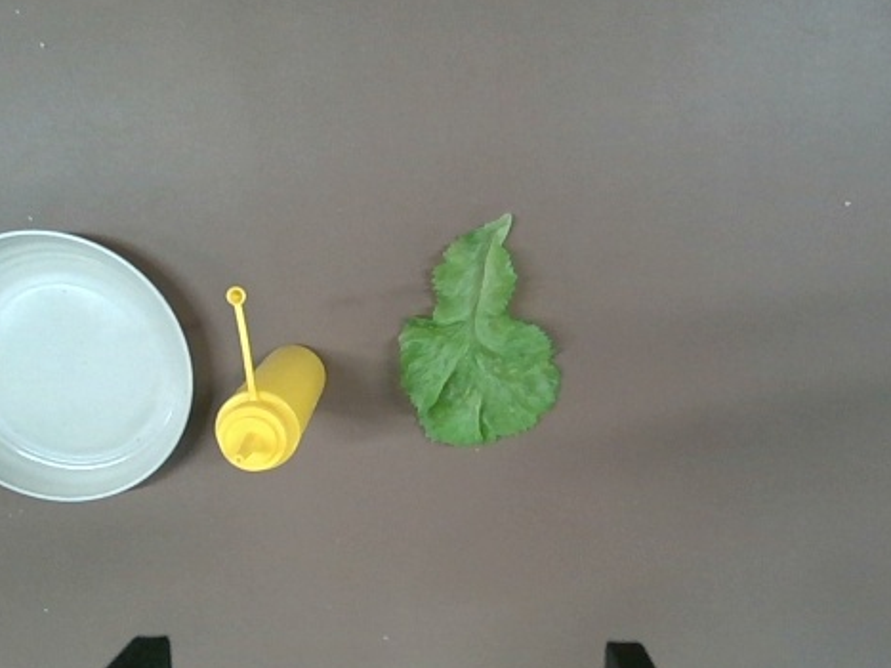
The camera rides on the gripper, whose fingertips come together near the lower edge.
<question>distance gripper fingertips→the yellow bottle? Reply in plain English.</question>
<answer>The straight-line distance between the gripper tips and the yellow bottle is 260 millimetres.</answer>
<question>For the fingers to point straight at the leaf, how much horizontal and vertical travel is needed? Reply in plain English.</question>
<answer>Lining the jaws up with the leaf requires a translation of 40 millimetres to the right and 29 millimetres up.</answer>
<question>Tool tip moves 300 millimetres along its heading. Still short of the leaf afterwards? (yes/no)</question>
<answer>Yes.</answer>
